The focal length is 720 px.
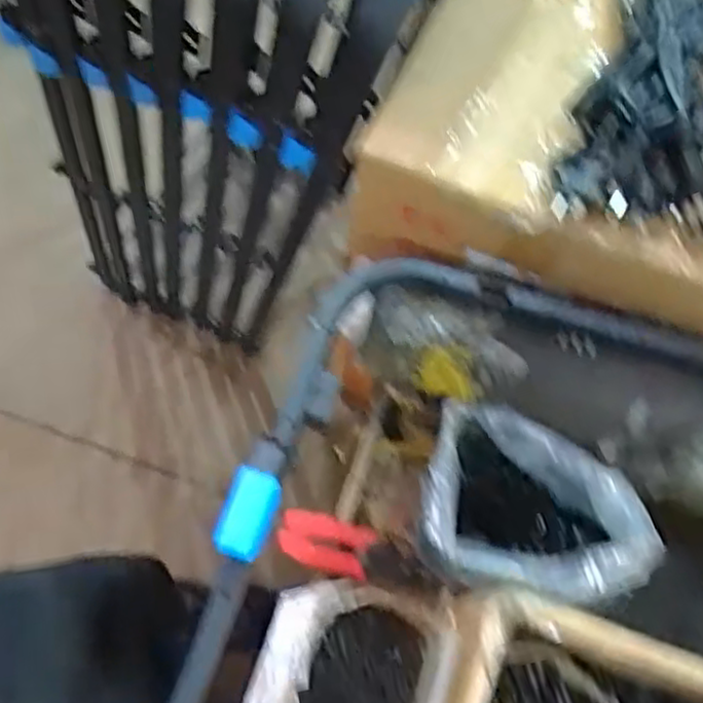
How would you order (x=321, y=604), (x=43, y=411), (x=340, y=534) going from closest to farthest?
(x=321, y=604) → (x=340, y=534) → (x=43, y=411)

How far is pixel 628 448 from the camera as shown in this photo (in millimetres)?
625

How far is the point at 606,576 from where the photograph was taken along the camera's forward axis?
0.603 meters

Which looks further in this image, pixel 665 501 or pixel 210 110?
pixel 665 501

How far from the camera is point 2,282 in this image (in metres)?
1.648

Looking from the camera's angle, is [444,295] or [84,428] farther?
[84,428]

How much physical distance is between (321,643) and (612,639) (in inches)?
9.32

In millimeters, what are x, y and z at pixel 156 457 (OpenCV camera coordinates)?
(-394, 209, 1469)

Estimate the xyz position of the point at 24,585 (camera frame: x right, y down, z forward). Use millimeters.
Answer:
(-317, 223, 714)

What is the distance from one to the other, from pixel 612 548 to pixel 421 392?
196mm

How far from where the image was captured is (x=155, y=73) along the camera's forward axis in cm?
72.8

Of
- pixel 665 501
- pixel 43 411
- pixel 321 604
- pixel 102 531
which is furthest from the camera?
pixel 43 411

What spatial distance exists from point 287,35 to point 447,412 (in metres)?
0.376

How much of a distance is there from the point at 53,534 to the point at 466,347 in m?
1.095

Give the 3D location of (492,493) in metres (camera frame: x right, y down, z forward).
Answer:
(0.133, 0.132, 0.716)

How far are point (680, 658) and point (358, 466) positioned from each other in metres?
0.344

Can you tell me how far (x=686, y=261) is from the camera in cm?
55.8

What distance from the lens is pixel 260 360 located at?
147.6 centimetres

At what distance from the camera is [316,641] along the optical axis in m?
0.647

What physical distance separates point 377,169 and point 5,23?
0.492 metres

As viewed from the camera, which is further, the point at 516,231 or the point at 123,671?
the point at 123,671

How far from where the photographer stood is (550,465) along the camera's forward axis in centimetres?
63.7

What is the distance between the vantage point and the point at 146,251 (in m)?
1.480
